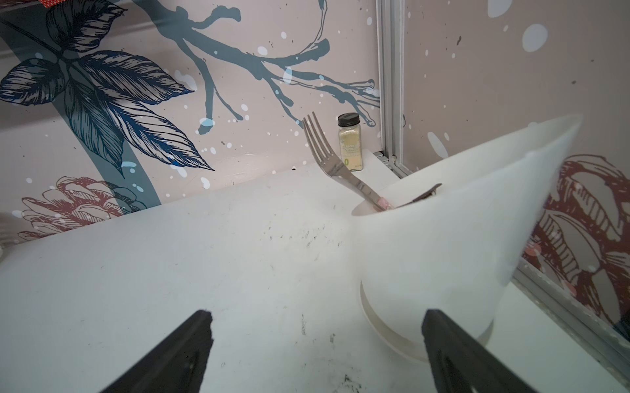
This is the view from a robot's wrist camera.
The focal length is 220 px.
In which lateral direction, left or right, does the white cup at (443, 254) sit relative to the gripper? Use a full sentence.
To center on the white cup at (443, 254), the arm must translate right.

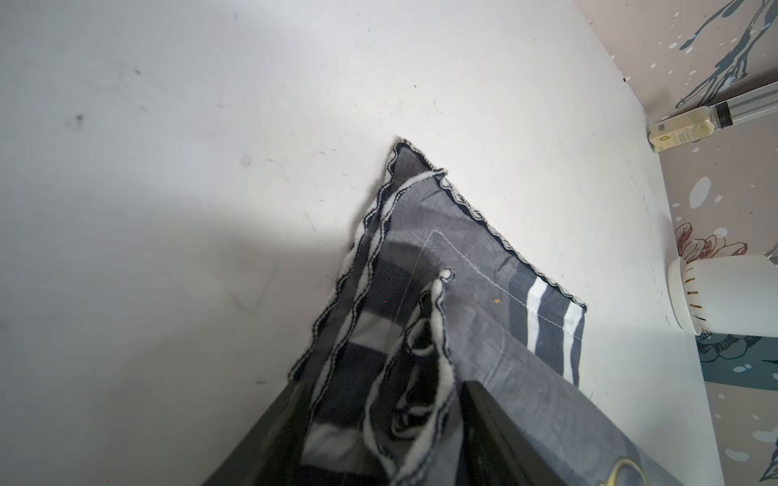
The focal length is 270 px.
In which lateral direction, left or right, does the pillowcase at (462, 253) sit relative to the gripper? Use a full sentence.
To center on the pillowcase at (462, 253), the arm must translate right.

